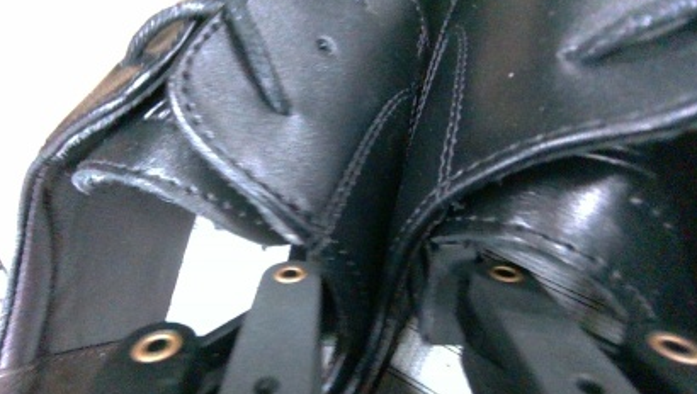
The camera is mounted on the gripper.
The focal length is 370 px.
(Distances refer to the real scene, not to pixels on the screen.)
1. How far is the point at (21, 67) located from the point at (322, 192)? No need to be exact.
279 millimeters
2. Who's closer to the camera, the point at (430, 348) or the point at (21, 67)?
the point at (430, 348)
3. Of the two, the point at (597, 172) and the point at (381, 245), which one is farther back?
the point at (381, 245)
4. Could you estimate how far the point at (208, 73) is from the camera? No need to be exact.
80 millimeters
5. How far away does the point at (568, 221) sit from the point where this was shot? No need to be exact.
69 millimeters
